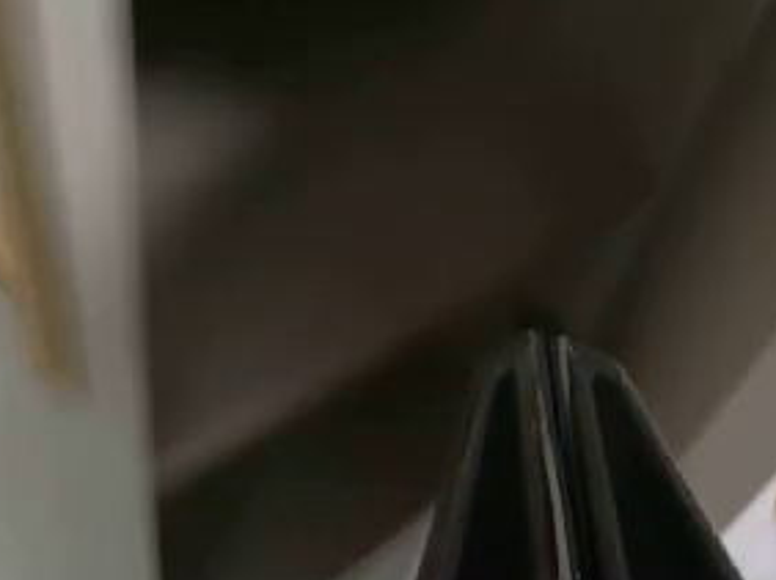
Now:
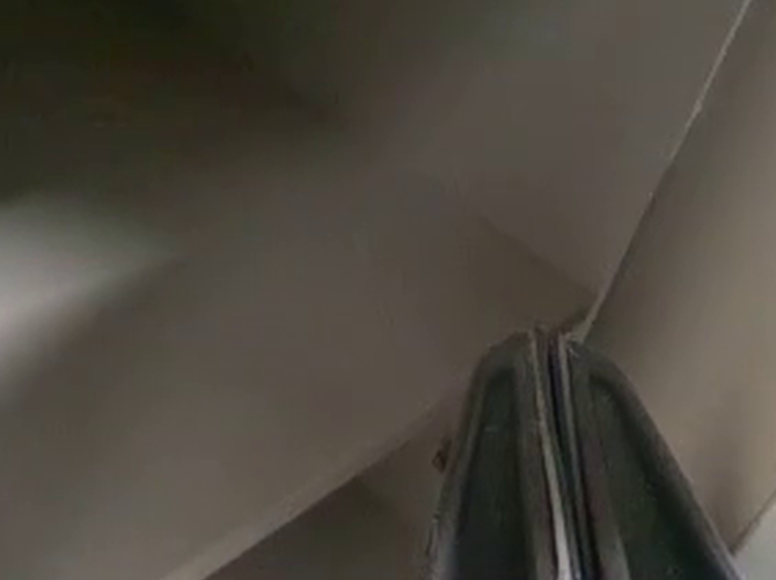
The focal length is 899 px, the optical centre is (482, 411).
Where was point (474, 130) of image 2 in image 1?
out of view
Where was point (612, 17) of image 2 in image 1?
out of view
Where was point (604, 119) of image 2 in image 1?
out of view
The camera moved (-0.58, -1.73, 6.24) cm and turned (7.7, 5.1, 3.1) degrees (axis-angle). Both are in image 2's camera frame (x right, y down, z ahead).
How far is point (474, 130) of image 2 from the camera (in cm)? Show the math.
In image 1: out of view, so can't triangulate
Depth: about 50.9 cm
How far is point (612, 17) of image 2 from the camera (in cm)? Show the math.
In image 1: out of view, so can't triangulate
Depth: about 43.4 cm
